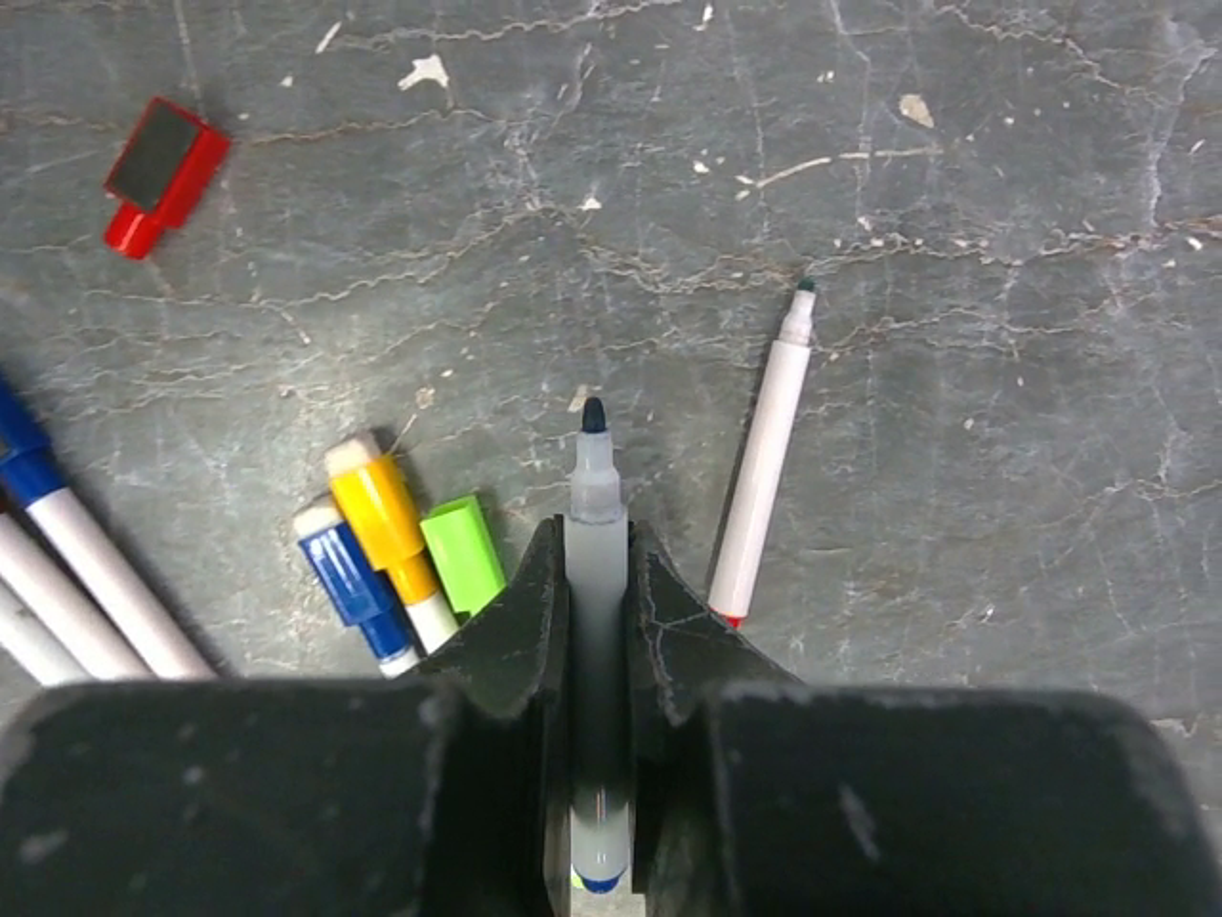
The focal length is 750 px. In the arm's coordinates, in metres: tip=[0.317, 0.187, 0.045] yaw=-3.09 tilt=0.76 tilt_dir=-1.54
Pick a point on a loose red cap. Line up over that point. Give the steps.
Loose red cap: at (163, 174)
Spot straight below the gripper: (600, 511)
Offset right in the picture ≈ -0.092 m
Offset up in the picture ≈ 0.076 m
Picture right, in the arm's axes = (cos(yaw), sin(yaw)) = (cos(-3.09), sin(-3.09)) = (-0.999, -0.052)
Picture up, in the arm's axes = (-sin(yaw), cos(yaw)) = (0.052, -0.999)
Move = offset right × picture right + offset up × picture up = -0.092 × (-0.999, -0.052) + 0.076 × (0.052, -0.999) = (0.096, -0.071) m
Goal = tip + move = (0.317, 0.187) + (0.096, -0.071) = (0.413, 0.116) m
Distance to move = √(0.096² + (-0.071)²) = 0.119 m
Lined up before the move (within 0.02 m)? 0.119 ≥ 0.02, so no
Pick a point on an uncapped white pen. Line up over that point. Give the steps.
Uncapped white pen: at (592, 497)
Spot straight below the gripper: (600, 511)
Offset right in the picture ≈ -0.001 m
Offset up in the picture ≈ 0.016 m
Picture right, in the arm's axes = (cos(yaw), sin(yaw)) = (cos(-3.09), sin(-3.09)) = (-0.999, -0.052)
Picture up, in the arm's axes = (-sin(yaw), cos(yaw)) = (0.052, -0.999)
Move = offset right × picture right + offset up × picture up = -0.001 × (-0.999, -0.052) + 0.016 × (0.052, -0.999) = (0.002, -0.016) m
Goal = tip + move = (0.317, 0.187) + (0.002, -0.016) = (0.319, 0.171) m
Distance to move = √(0.002² + (-0.016)²) = 0.016 m
Lined up before the move (within 0.02 m)? 0.016 < 0.02, so yes
